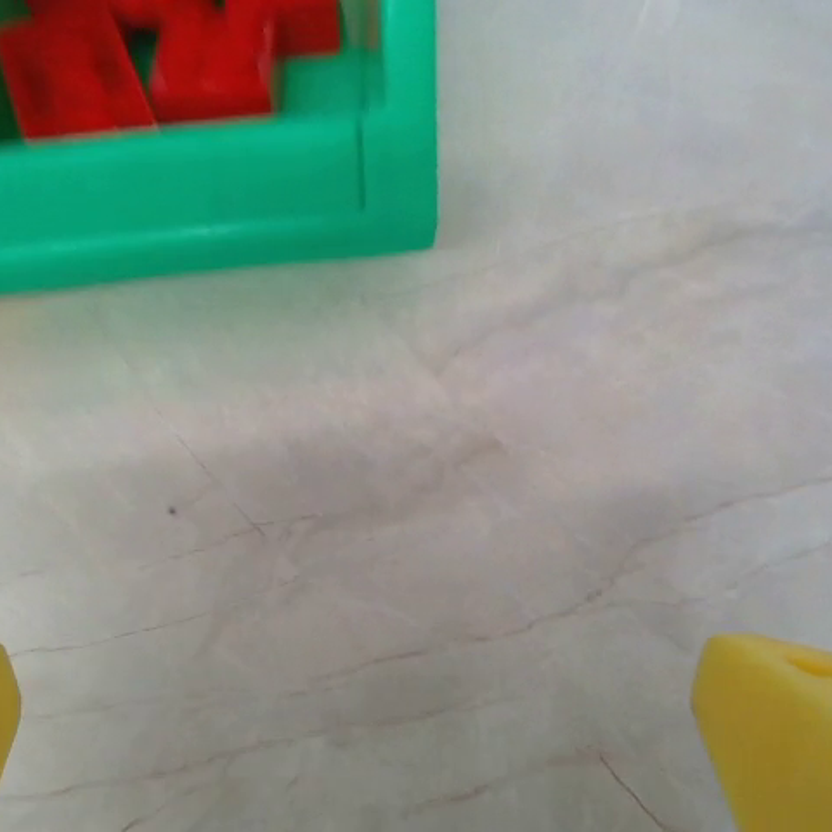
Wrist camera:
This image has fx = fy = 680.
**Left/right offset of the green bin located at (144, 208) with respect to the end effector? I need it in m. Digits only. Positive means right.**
-0.043

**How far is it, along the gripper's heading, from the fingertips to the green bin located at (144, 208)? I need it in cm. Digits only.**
7.7

